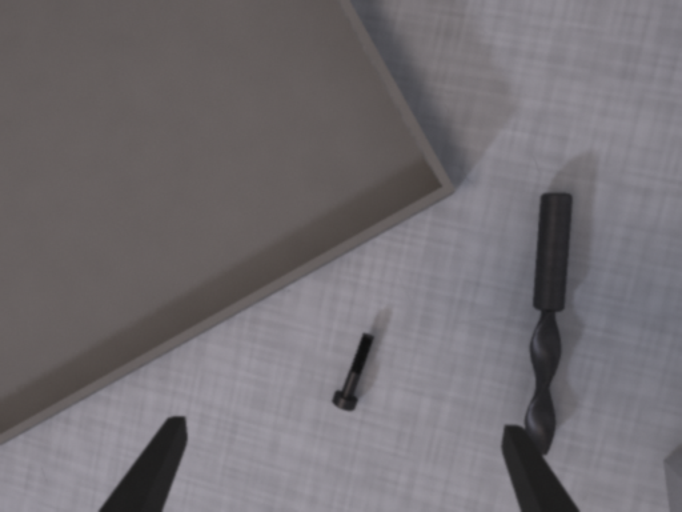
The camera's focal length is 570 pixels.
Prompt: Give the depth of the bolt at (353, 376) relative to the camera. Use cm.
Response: 21.3 centimeters

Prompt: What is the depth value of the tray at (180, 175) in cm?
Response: 22.5 centimeters

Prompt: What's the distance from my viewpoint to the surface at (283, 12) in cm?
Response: 21.5 centimeters

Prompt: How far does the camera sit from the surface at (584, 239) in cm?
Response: 20.4 centimeters

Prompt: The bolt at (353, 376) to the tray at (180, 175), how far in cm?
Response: 10.4 centimeters

